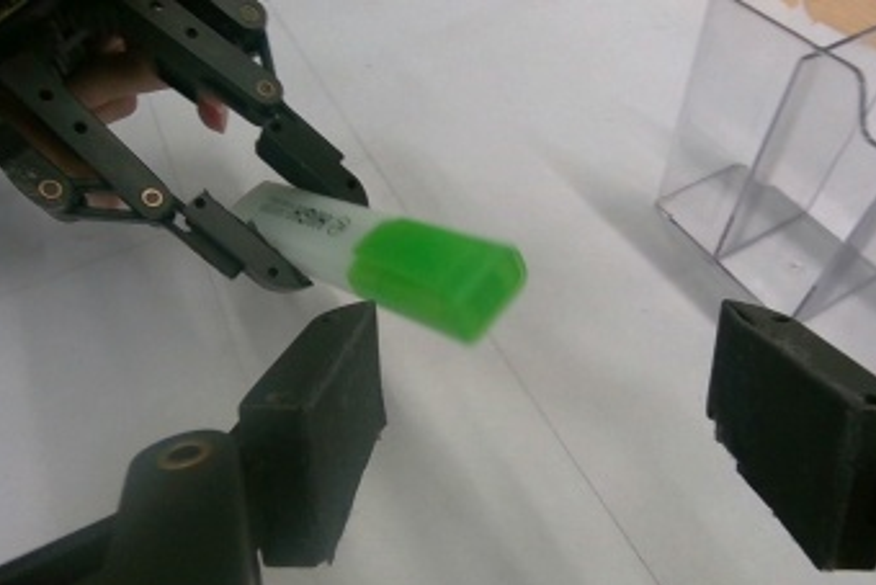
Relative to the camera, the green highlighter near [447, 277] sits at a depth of 13.8 cm.
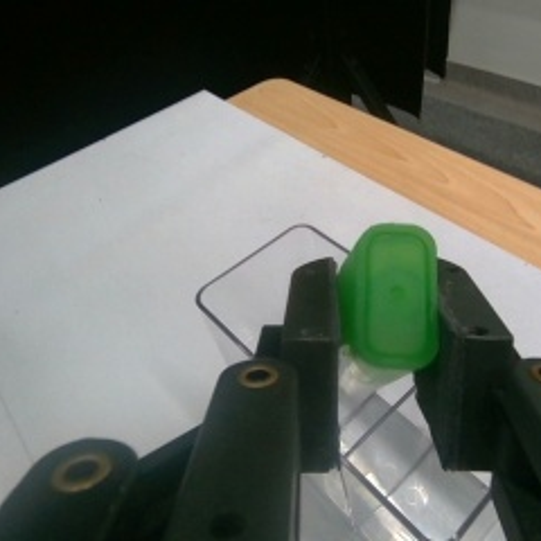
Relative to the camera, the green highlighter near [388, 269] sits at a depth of 9.1 cm.
